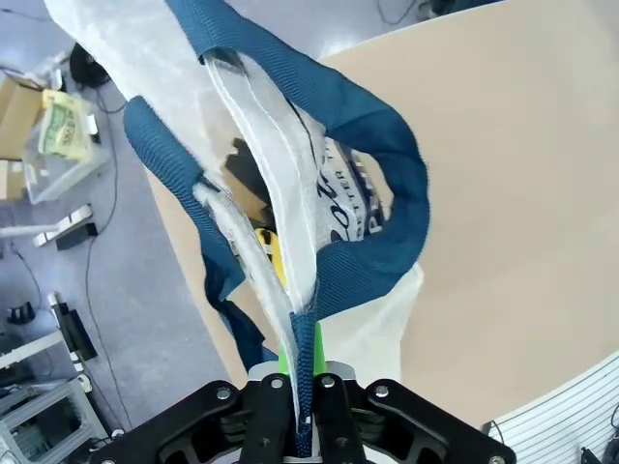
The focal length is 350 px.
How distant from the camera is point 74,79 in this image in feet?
4.713

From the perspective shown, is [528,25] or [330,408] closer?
[330,408]

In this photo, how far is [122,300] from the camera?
151.6 centimetres

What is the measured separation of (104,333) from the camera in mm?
1559

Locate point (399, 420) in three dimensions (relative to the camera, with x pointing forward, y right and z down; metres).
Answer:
(0.086, 0.025, 0.051)

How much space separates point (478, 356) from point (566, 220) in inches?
9.01

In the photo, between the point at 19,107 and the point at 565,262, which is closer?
the point at 565,262

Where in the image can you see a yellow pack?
(276, 257)

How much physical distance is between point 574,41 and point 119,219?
1727mm

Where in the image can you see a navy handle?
(408, 191)

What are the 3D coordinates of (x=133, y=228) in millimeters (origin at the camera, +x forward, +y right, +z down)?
(1466, -801, -38)

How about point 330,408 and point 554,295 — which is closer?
point 330,408

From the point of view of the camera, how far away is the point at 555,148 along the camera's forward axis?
1.283 ft

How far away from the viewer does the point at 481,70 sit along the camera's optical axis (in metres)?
0.402

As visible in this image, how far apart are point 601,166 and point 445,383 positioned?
39.6cm

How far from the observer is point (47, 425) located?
4.495 feet

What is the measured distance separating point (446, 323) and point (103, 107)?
1.744 m

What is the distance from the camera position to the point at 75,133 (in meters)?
1.250

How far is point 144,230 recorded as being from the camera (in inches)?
57.36
